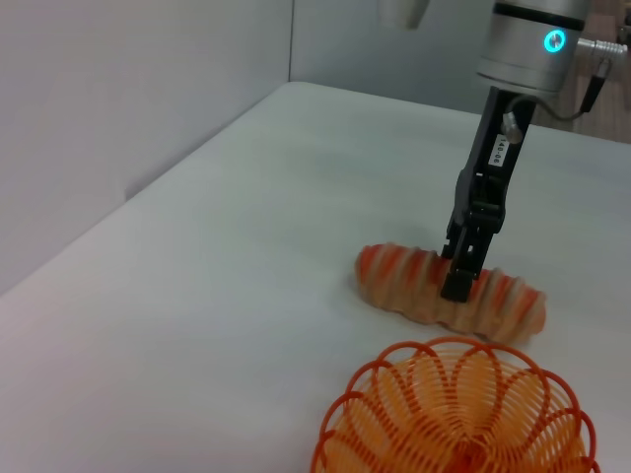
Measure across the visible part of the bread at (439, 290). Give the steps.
True size ≈ 13.9 cm
Edge pixels: (355, 267), (545, 320)
Apparent size = √((545 - 355)² + (320 - 267)²) = 197 px
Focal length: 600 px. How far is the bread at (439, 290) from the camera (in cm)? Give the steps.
Distance from the camera = focal length · true size / apparent size = 600 · 13.9 / 197 = 42.3 cm
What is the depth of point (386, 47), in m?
0.854
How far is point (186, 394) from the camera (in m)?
0.378
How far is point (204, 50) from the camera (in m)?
0.622
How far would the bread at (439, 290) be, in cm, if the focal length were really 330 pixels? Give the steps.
Distance from the camera = focal length · true size / apparent size = 330 · 13.9 / 197 = 23.3 cm
